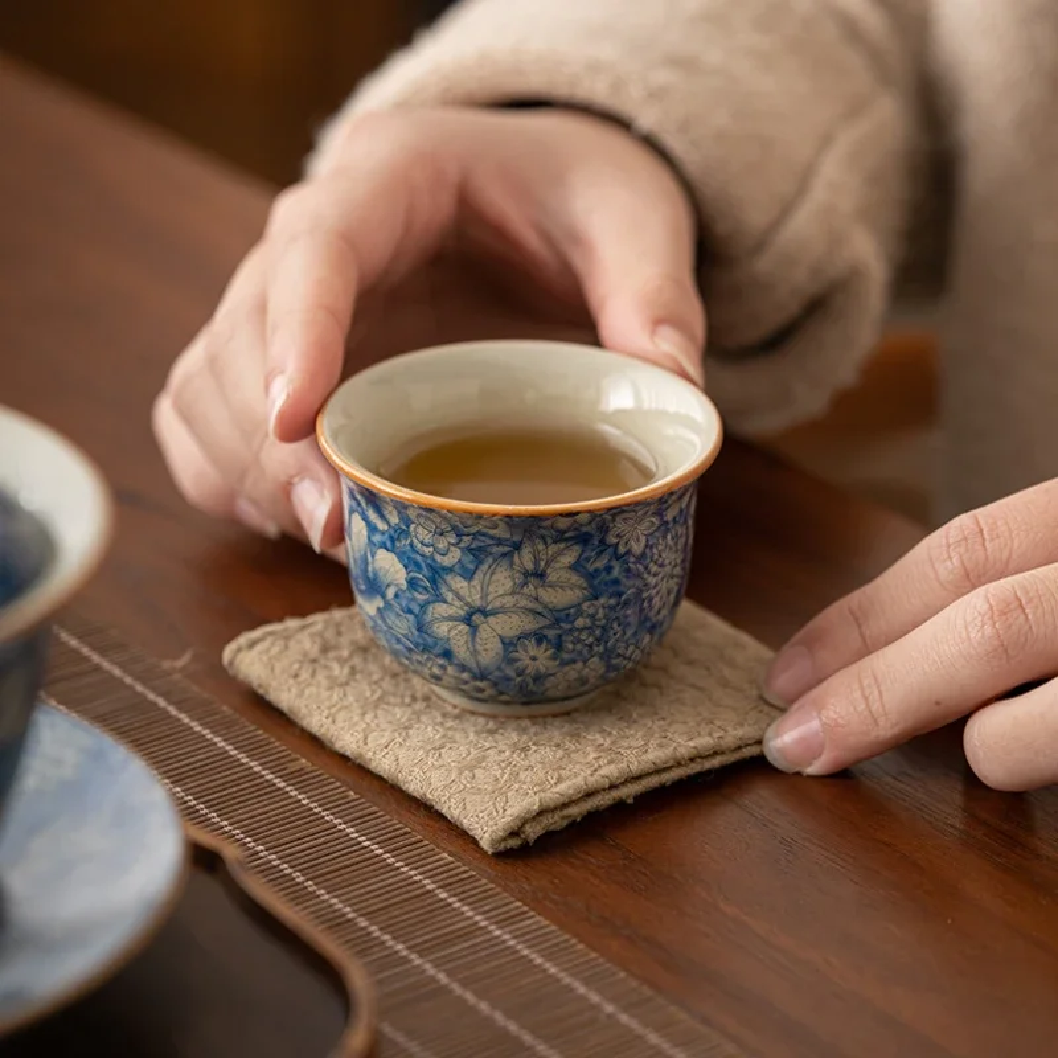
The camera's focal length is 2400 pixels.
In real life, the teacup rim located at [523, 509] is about three inches long.
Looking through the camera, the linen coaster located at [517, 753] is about seventeen inches away.
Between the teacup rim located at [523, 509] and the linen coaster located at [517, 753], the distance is two inches.
